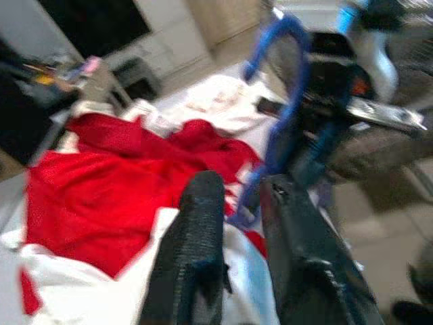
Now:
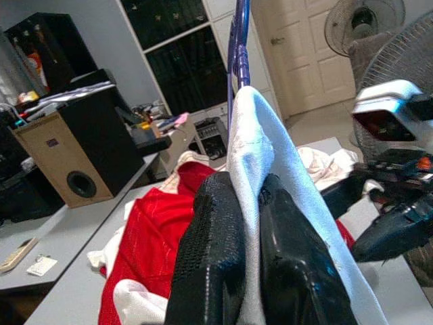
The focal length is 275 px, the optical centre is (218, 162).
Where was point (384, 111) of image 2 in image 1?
moved
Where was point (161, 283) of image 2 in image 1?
[68, 249]
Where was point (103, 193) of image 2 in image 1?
[14, 166]
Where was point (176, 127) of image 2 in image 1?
[87, 76]
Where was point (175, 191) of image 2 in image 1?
[74, 151]
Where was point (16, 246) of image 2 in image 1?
out of view
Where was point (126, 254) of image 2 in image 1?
[31, 229]
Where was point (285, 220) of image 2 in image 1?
on the gripper
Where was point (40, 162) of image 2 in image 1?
out of view
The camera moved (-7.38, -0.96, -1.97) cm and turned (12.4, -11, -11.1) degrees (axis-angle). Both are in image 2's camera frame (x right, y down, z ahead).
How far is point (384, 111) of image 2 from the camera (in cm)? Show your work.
Match in image 1: it moved, so can't triangulate
Estimated depth ≈ 20.4 cm
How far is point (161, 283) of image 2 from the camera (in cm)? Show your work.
Match in image 1: (68, 249)
Lens distortion: small
With the camera's turn undone = (68, 249) rotated by (-12.4, 11, 11.1) degrees = (103, 282)
Shift in x = 103 - 161 = -58 px
Pixels from centre = 103 - 218 = -115 px
Depth = (focal length · move right - pixels from centre · move ahead) / shift = (275 · (-7.38) - (-115) · (-1.97)) / (-58) = (-2029.5 - 226.55) / (-58) = -2256.05 / (-58) = 38.9 cm
